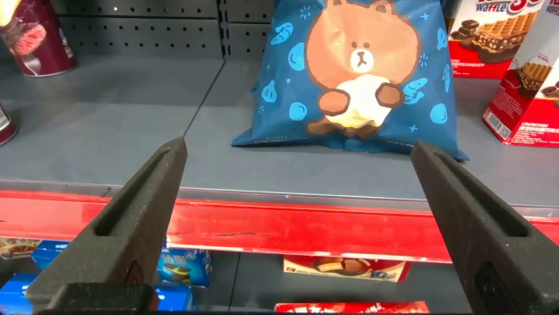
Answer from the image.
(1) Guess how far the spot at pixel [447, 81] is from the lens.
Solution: 24.0 cm
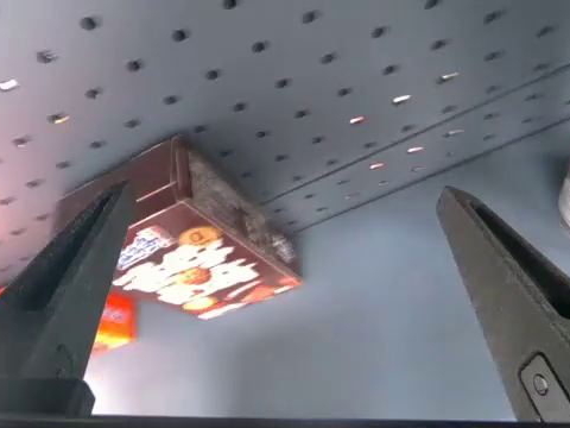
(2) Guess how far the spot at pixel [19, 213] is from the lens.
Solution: 22.8 cm
